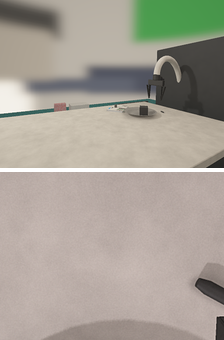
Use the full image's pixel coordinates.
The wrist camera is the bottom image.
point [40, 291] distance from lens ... 23.2 cm
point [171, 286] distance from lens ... 22.6 cm
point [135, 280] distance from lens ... 22.6 cm
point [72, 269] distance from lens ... 22.8 cm
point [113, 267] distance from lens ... 22.5 cm
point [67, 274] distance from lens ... 22.9 cm
